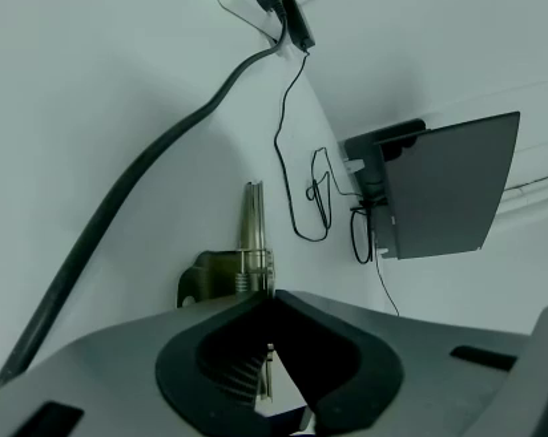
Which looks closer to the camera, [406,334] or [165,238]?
[406,334]

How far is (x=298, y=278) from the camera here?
0.730ft

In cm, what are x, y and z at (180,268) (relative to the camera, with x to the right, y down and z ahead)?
(-5.7, 3.2, 11.6)

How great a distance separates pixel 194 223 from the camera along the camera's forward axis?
119 millimetres

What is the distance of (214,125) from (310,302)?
0.14 m

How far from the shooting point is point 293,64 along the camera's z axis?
356mm

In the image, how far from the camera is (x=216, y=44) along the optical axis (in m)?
0.15

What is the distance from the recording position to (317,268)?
271 millimetres

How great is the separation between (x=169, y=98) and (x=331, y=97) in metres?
0.56

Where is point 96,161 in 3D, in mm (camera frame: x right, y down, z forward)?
(-84, -25, 73)

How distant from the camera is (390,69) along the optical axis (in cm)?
42.0

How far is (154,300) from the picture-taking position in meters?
0.09

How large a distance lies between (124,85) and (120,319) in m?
0.12

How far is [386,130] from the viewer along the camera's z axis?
0.48m

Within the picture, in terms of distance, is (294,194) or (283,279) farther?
(294,194)

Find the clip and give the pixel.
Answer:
(250, 245)

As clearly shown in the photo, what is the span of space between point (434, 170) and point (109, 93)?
2.006 feet

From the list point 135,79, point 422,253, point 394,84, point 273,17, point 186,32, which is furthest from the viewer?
point 422,253
